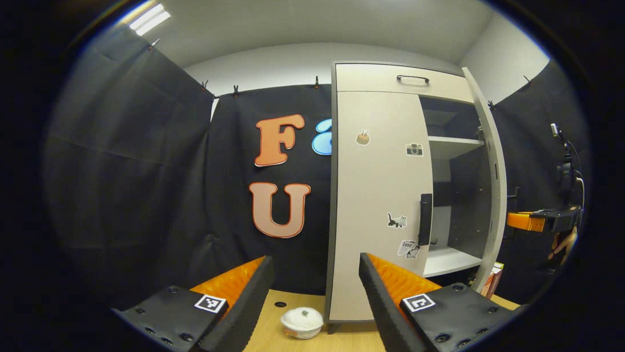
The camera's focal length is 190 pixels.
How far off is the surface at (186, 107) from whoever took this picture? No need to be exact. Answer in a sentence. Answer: The distance from the camera to the surface at (186, 107) is 74 cm.
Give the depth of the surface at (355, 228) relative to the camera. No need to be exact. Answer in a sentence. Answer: In camera coordinates, the surface at (355, 228) has a depth of 45 cm.
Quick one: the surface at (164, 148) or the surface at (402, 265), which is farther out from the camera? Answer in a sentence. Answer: Of the surface at (402, 265) and the surface at (164, 148), the more remote from the camera is the surface at (164, 148).
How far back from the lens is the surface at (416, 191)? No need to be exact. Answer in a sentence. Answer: Relative to the camera, the surface at (416, 191) sits at a depth of 43 cm.
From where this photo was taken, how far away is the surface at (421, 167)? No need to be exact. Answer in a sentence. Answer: The range from the camera to the surface at (421, 167) is 43 cm.
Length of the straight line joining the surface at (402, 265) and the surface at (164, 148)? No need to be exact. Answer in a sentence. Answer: The vector from the surface at (402, 265) to the surface at (164, 148) has a length of 104 cm.
